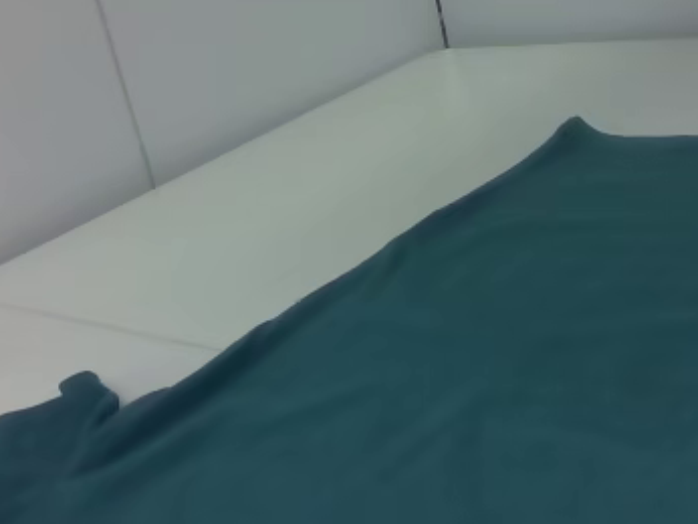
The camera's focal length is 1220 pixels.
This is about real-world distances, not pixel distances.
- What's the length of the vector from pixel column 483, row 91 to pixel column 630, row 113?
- 19.3 centimeters
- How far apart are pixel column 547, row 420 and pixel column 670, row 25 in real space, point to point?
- 64.0 centimeters
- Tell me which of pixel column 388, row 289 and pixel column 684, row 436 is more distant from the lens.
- pixel column 388, row 289
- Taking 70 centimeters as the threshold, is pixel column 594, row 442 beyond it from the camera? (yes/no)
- no
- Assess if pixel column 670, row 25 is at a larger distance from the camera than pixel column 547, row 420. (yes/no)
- yes
